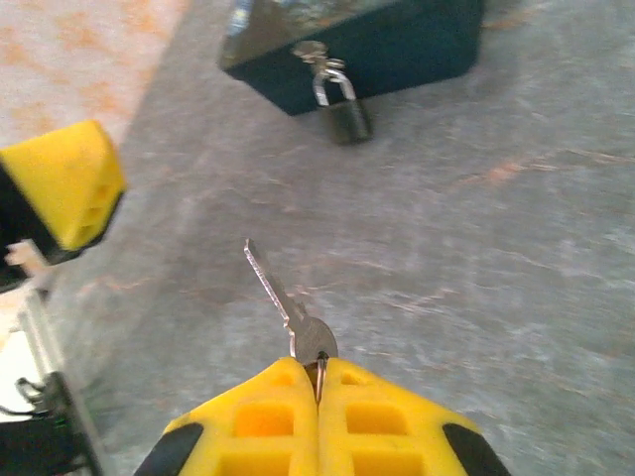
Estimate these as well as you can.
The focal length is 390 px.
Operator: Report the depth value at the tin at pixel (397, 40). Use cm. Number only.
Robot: 22.2
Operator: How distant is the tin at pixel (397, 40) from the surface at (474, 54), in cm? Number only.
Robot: 5.2
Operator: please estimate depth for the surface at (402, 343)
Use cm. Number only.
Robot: 21.9
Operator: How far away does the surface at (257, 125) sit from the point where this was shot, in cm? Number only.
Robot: 36.8
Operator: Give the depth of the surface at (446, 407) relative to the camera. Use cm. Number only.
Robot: 19.5
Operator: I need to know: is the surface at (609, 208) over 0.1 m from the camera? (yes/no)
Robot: Yes
